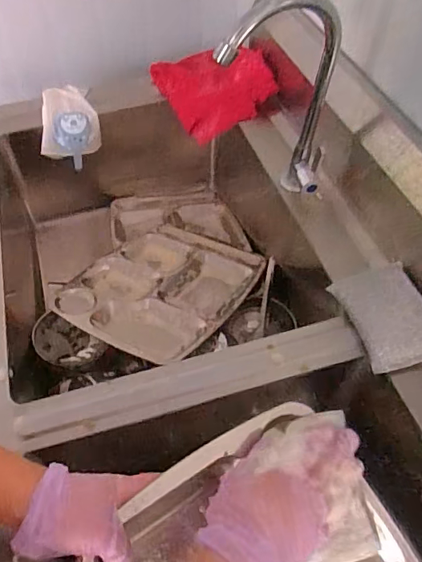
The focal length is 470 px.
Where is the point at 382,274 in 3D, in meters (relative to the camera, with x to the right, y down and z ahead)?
(0.205, -0.009, 0.594)

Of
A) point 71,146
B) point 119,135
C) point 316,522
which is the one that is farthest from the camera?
point 119,135

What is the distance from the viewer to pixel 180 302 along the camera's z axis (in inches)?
29.15

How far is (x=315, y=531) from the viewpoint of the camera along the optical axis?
38.9cm

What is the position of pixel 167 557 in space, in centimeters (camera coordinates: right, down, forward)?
(-3.8, 23.0, 40.5)

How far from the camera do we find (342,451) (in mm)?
422

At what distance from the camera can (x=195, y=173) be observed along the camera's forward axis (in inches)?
38.60

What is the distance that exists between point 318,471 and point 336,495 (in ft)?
0.084

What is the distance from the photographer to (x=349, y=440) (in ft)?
1.427

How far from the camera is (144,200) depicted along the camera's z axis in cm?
96.5

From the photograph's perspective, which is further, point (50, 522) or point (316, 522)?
point (316, 522)

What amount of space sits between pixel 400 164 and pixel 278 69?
316mm

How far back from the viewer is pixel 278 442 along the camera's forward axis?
1.334 ft

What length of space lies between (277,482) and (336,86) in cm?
49.1

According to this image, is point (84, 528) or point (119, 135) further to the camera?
point (119, 135)

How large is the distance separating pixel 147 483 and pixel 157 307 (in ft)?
1.143

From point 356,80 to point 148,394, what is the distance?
0.473 m

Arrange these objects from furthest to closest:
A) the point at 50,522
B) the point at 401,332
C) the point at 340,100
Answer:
the point at 340,100 → the point at 401,332 → the point at 50,522

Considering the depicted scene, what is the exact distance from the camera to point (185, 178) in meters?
0.992

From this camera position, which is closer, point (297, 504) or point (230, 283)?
point (297, 504)

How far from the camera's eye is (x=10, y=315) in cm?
79.5

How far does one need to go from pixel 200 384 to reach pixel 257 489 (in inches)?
6.52

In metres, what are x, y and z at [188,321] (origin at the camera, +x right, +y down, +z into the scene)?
(-0.036, 0.060, 0.708)
